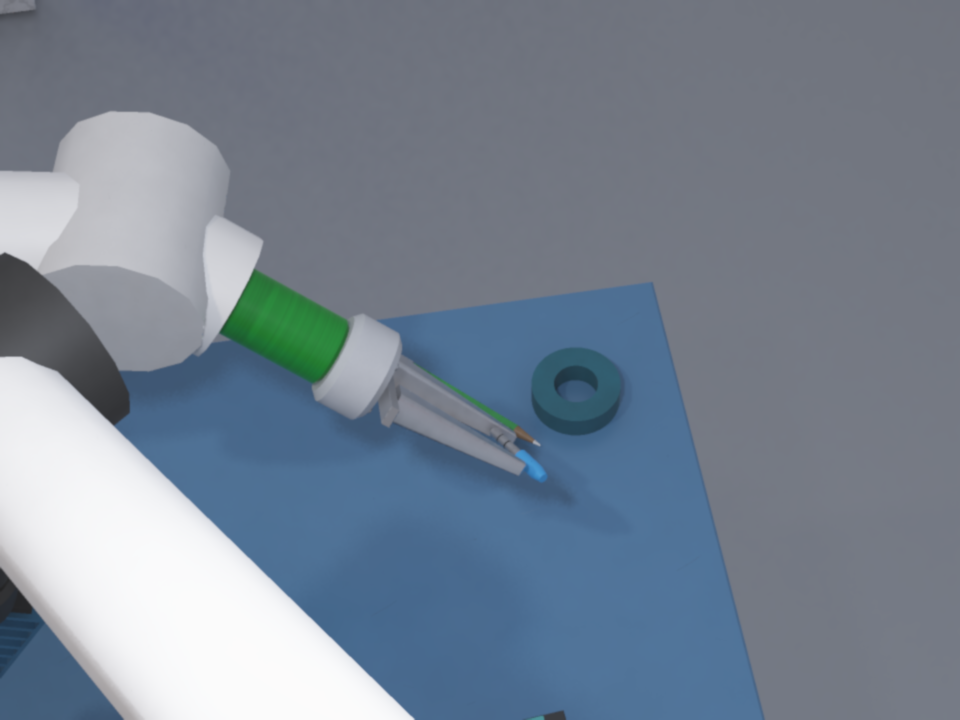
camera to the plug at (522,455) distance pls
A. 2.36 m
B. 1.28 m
B.
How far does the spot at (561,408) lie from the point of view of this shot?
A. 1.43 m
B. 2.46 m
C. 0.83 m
A.
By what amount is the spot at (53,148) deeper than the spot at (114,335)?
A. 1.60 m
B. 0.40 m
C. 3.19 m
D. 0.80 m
A.
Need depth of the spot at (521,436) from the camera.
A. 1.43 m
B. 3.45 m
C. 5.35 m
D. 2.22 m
A.
